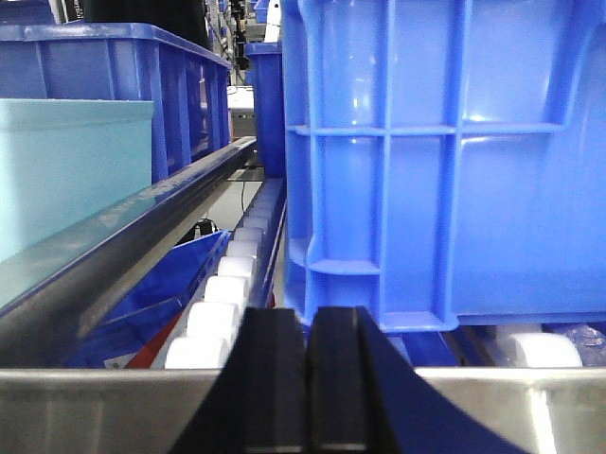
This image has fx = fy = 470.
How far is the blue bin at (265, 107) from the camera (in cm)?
65.4
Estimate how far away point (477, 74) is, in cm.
20.2
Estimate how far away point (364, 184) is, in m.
0.218
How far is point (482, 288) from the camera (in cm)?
23.7
